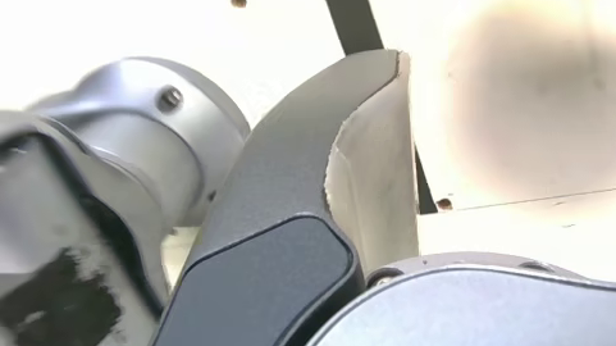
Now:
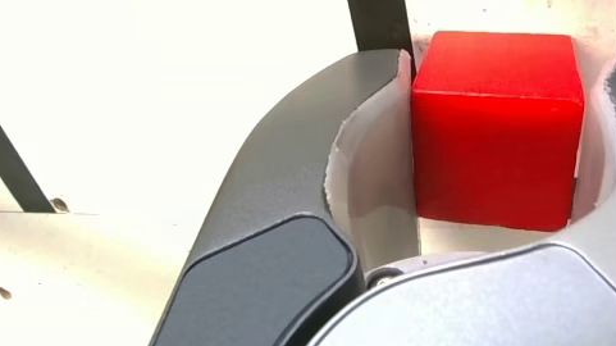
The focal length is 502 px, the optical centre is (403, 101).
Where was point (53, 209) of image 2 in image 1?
[436, 209]
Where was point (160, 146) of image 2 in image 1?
[570, 134]
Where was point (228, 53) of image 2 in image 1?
out of view
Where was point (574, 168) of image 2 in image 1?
out of view
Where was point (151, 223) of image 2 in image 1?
[534, 206]
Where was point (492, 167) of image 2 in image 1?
out of view
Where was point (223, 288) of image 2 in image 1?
on the gripper
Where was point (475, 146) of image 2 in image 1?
out of view
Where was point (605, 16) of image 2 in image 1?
out of view
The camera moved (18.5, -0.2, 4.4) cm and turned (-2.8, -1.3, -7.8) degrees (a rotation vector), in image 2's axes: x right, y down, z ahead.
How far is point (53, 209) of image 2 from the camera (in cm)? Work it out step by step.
In image 1: (436, 209)
Lens distortion: small
Corrected for the turn = (436, 209) rotated by (2.8, 1.3, 7.8) degrees = (434, 188)
Shift in x = 434 − 53 = 381 px
Pixels from centre = 434 − 403 = 31 px
Depth = (focal length × move right − pixels from centre × move ahead) / shift = (502 × 18.5 − 31 × 4.4) / 381 = (9287 − 136.4) / 381 = 9150.6 / 381 = 24.0 cm
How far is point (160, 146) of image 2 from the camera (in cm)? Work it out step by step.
In image 1: (570, 134)
Lens distortion: small
Corrected for the turn = (570, 134) rotated by (2.8, 1.3, 7.8) degrees = (578, 133)
Shift in x = 578 − 160 = 418 px
Pixels from centre = 578 − 403 = 175 px
Depth = (focal length × move right − pixels from centre × move ahead) / shift = (502 × 18.5 − 175 × 4.4) / 418 = (9287 − 770) / 418 = 8517 / 418 = 20.4 cm
